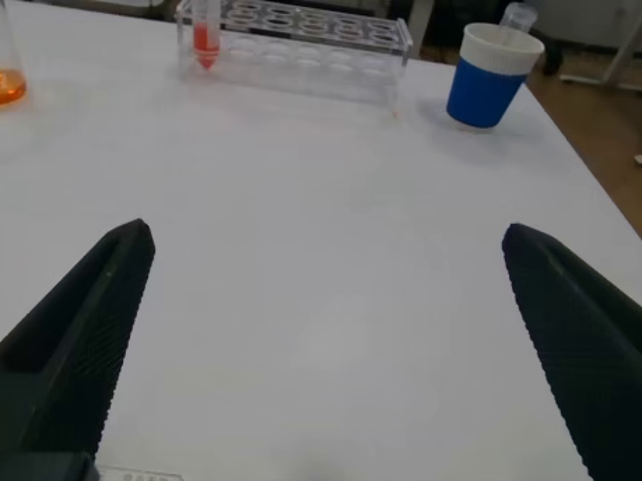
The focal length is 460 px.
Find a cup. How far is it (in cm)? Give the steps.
Pixel: (501, 51)
Edges: (483, 127), (507, 26)
Span in the image = sqrt((507 - 483)**2 + (127 - 26)**2) = 104 px
True span ~ 10.2 cm
Depth = focal length * true span / span in the image = 460 * 10.2 / 104 = 45.1 cm
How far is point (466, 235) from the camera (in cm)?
36.3
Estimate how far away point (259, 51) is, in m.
0.514
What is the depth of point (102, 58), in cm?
51.6
